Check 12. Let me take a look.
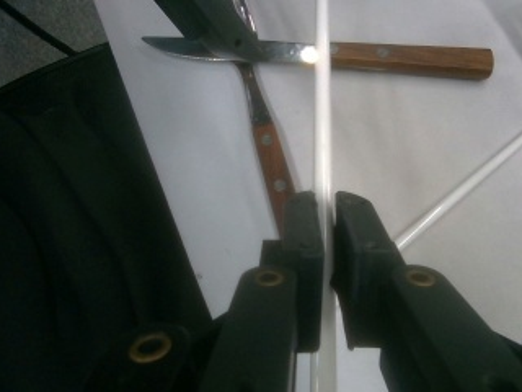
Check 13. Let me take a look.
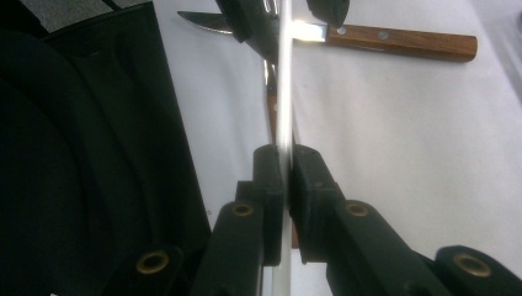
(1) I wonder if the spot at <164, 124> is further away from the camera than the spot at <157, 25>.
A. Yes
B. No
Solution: A
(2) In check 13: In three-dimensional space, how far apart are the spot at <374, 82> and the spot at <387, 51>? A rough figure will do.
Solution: 23mm
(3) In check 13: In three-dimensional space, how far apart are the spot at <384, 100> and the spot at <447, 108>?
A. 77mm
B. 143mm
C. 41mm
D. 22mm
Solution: C
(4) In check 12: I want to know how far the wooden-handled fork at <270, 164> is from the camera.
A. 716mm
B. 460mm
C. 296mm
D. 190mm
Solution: D
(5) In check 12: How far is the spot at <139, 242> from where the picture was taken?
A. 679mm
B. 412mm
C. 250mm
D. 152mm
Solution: C
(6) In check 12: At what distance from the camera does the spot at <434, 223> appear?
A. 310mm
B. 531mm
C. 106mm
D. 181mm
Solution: D
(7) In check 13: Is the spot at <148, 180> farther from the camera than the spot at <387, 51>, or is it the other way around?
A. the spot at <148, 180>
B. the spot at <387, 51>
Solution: A
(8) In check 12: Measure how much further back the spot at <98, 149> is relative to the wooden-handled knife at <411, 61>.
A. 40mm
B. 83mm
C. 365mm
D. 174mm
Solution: B
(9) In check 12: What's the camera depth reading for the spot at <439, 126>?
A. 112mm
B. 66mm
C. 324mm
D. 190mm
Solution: D
